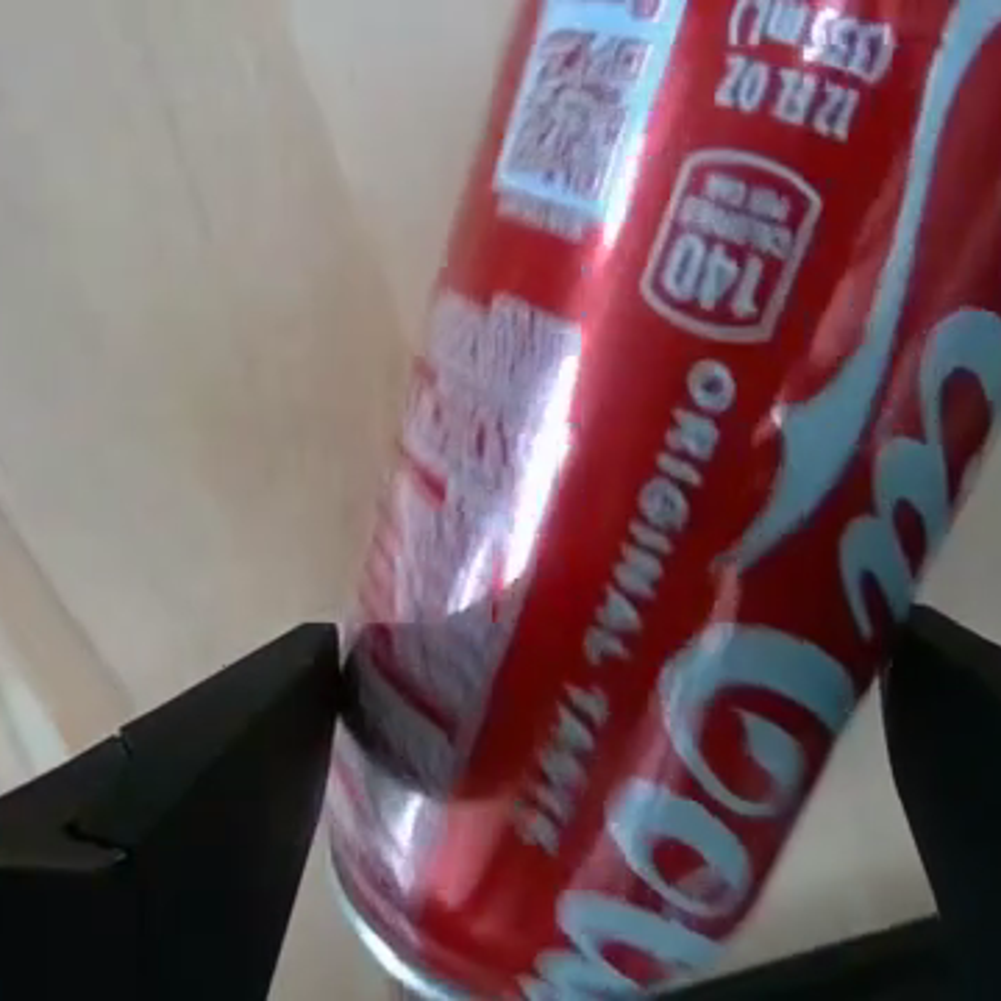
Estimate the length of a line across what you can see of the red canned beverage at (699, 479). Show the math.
Actual size ≈ 5.3 cm
Opposite edges: (412, 393), (931, 549)
Apparent size = √((931 − 412)² + (549 − 393)²) = 542 px
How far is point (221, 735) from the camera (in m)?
0.075
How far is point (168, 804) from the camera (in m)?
0.065
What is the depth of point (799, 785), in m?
0.089
